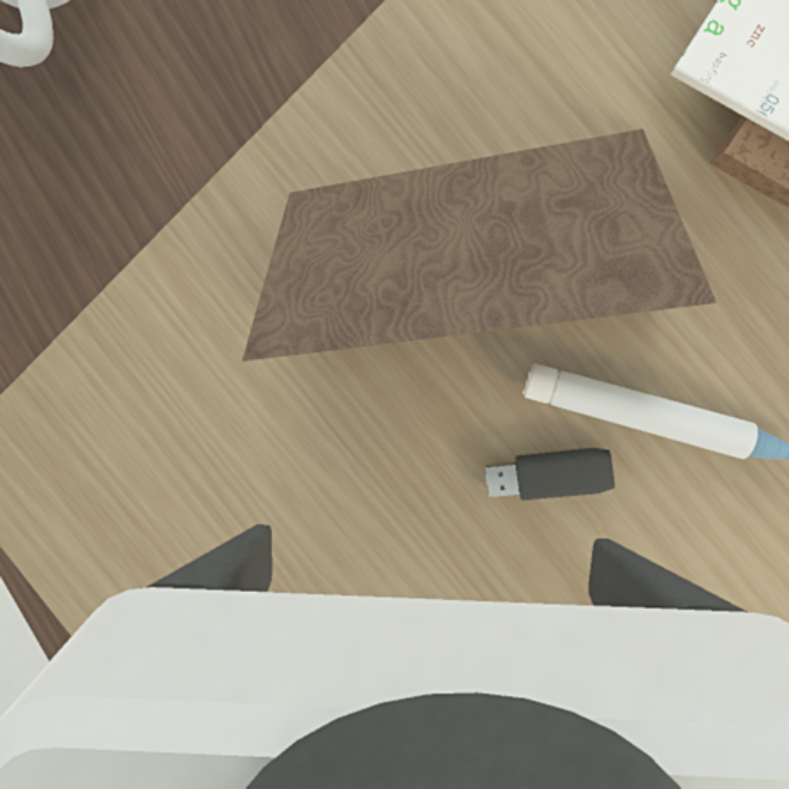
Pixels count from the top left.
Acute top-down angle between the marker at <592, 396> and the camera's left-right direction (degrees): 15
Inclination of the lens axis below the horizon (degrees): 77
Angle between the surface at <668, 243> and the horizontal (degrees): 46
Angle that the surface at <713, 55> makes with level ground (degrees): 18
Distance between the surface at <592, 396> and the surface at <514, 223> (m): 0.07
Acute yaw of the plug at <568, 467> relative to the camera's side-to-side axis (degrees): 9
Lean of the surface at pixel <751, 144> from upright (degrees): 90
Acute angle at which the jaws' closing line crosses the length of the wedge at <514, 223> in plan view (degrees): 9
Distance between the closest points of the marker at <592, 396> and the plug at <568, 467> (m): 0.01
